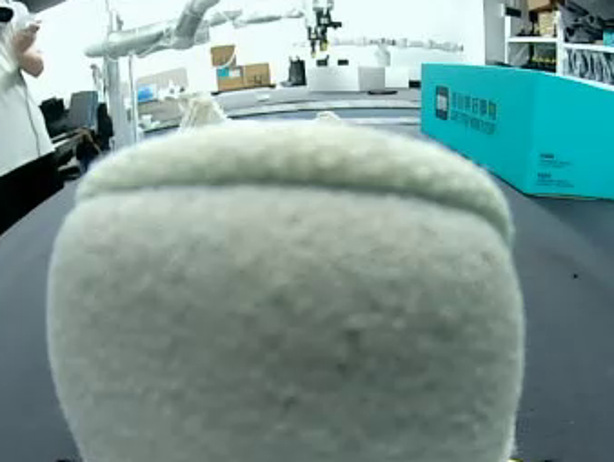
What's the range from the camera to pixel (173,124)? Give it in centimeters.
Roughly 126.1 cm from the viewpoint.
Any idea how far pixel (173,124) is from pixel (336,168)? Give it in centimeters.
Roughly 136.0 cm.
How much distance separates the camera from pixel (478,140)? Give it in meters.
Looks like 0.474 m.
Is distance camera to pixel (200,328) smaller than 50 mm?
yes
